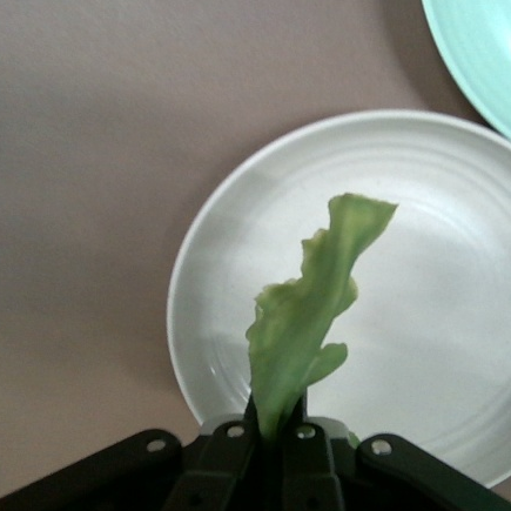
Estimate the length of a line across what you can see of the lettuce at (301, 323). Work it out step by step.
True size ~ 7.5 cm
Edge pixels: (263, 438), (346, 193)
Apparent size = sqrt((346 - 263)**2 + (438 - 193)**2) = 259 px
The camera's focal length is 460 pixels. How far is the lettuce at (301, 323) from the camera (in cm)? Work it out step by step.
Distance = focal length * true size / apparent size = 460 * 7.5 / 259 = 13.3 cm
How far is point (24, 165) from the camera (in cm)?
21.6
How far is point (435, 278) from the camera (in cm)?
21.7
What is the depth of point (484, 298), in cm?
21.8
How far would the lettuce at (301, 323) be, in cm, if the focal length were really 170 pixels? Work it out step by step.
Distance = focal length * true size / apparent size = 170 * 7.5 / 259 = 4.9 cm
